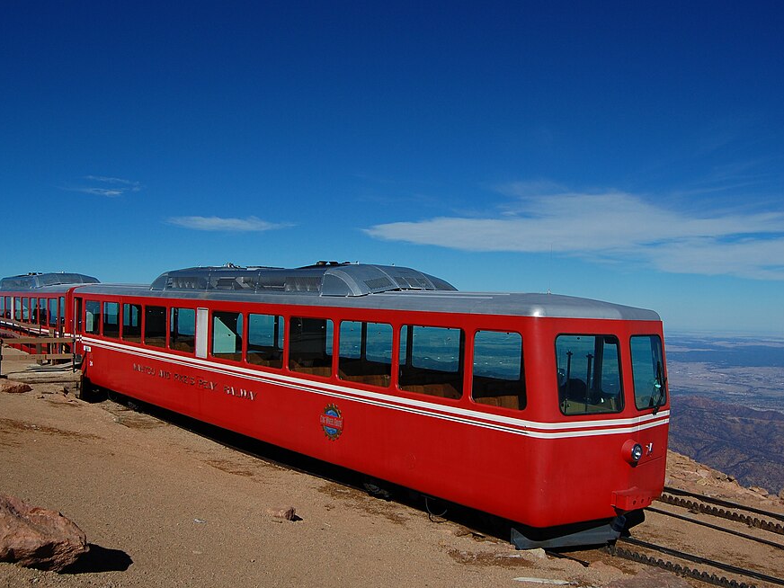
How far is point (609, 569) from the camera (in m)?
7.234
